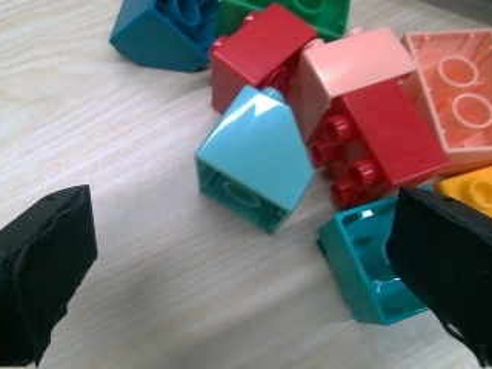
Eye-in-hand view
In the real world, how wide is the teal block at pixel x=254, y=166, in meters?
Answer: approx. 0.031 meters
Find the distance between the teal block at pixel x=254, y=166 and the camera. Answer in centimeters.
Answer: approx. 9.4 centimeters
